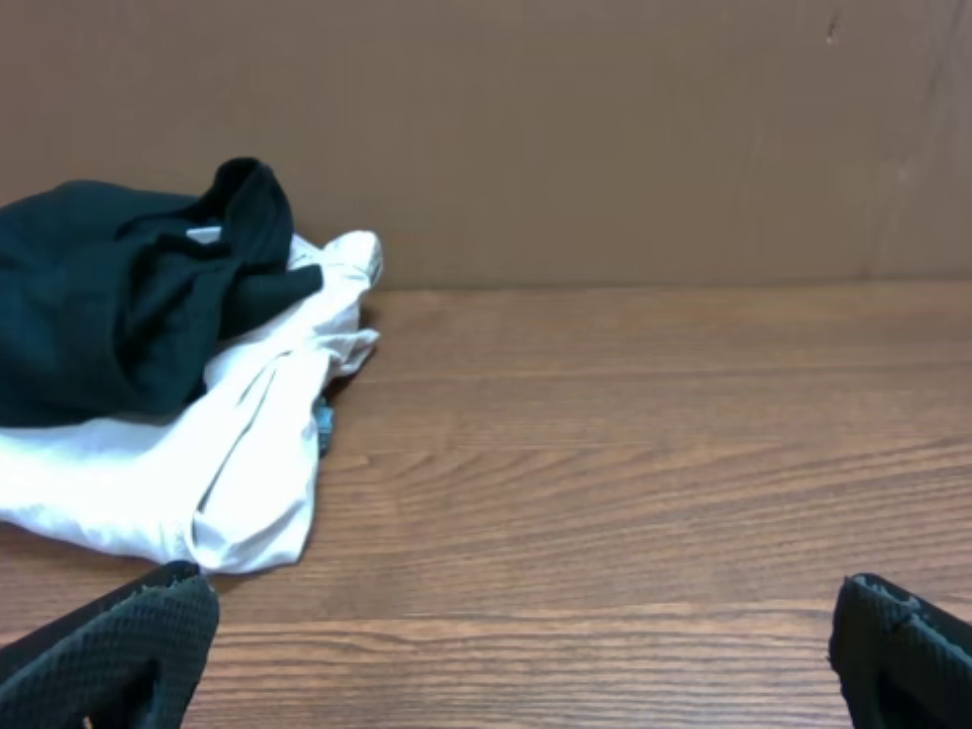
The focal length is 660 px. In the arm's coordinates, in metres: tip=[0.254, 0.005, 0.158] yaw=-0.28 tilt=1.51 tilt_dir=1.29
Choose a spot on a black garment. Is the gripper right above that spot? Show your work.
Black garment: at (57, 333)
Where the gripper would land: below the image
Error right in the image ≈ -0.219 m
Error up in the image ≈ 0.207 m
Image right, in the arm's axes = (cos(yaw), sin(yaw)) = (cos(-0.28), sin(-0.28)) = (0.961, -0.276)
Image up, in the arm's axes = (-sin(yaw), cos(yaw)) = (0.276, 0.961)
Move = error right * image right + error up * image up = -0.219 * (0.961, -0.276) + 0.207 * (0.276, 0.961) = (-0.153, 0.259) m
Target = tip + move = (0.254, 0.005) + (-0.153, 0.259) = (0.101, 0.264) m
Distance to move = sqrt((-0.153)^2 + 0.259^2) = 0.301 m
Lined up (within 0.02 m)? 0.301 >= 0.02, so no
